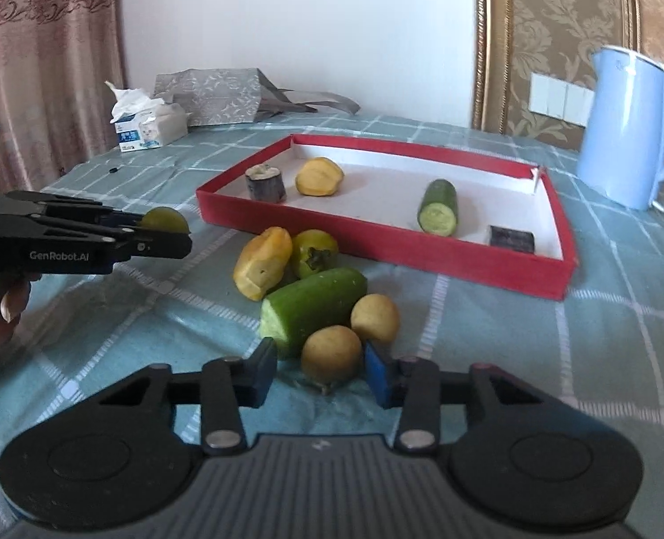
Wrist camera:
[request] From the camera, how far is the green fruit at pixel (x=314, y=253) in cm? Number only.
[reply] 20.4
[request] Depth estimate for the tissue pack at pixel (x=148, y=127), please. Answer in cm. Number only.
[reply] 52.5
[request] What's the z-distance of the cucumber chunk at pixel (x=314, y=303) from the camera in cm? Number only.
[reply] 16.8
[request] Can you tell how far the small tan fruit at pixel (x=331, y=354) is from the camera in cm? Number only.
[reply] 14.6
[request] Which is further off, the point at (x=298, y=239) or the grey paper bag at pixel (x=208, y=96)?
[reply] grey paper bag at pixel (x=208, y=96)
[request] From the camera's point of view, is the point at (x=240, y=288) or the point at (x=136, y=394) farther away?
[reply] point at (x=240, y=288)
[request] What depth would a depth sensor at the camera report for the point at (x=266, y=430) in cm? Number only.
[reply] 13.7
